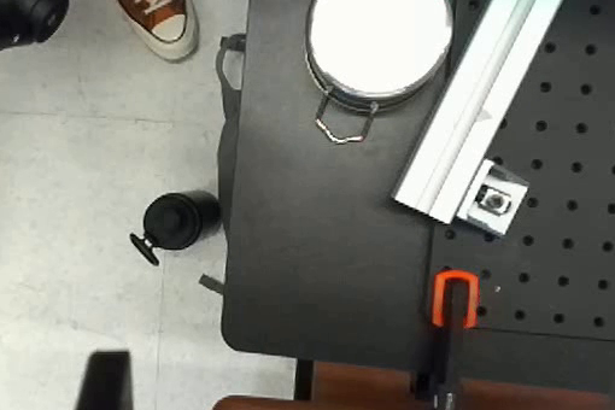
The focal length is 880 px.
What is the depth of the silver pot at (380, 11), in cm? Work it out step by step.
Actual size ≈ 8.5 cm
Edge pixels: (306, 48), (451, 29)
Size in pixels = sqrt((451 - 306)^2 + (48 - 29)^2) = 146 px
Depth = focal length * actual size / size in pixels = 880 * 8.5 / 146 = 51.2 cm
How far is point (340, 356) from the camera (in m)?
0.643
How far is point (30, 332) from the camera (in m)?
1.533
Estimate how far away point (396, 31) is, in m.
0.522
